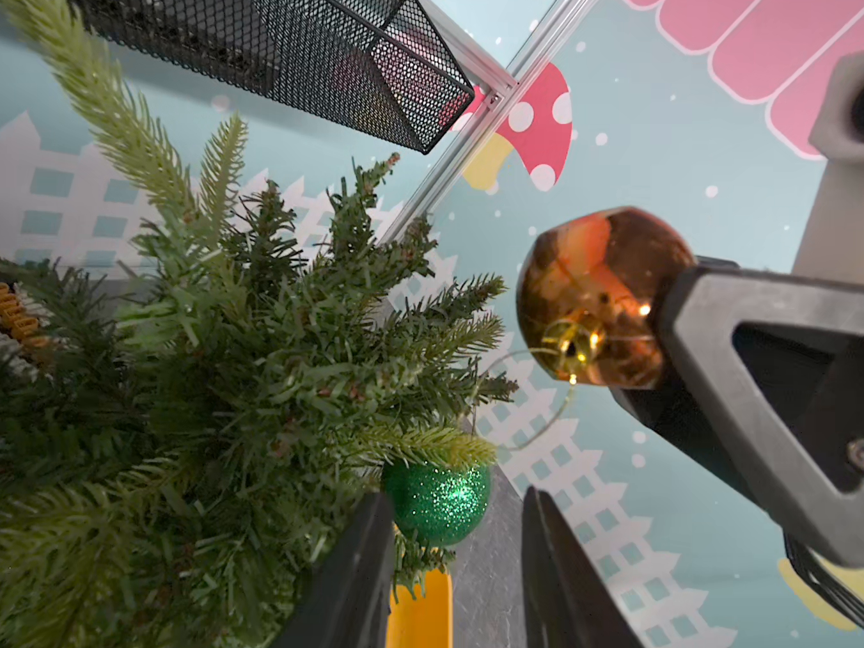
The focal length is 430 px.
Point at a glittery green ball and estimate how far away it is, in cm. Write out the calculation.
Pixel: (440, 501)
Opposite edges: (433, 545), (437, 467)
Size in pixels = √((437 - 433)² + (545 - 467)²) = 78 px
Actual size ≈ 3.5 cm
Depth = focal length × actual size / size in pixels = 430 × 3.5 / 78 = 19.3 cm
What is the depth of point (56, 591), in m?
0.122
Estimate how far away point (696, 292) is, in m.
0.088
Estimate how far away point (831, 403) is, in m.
0.109
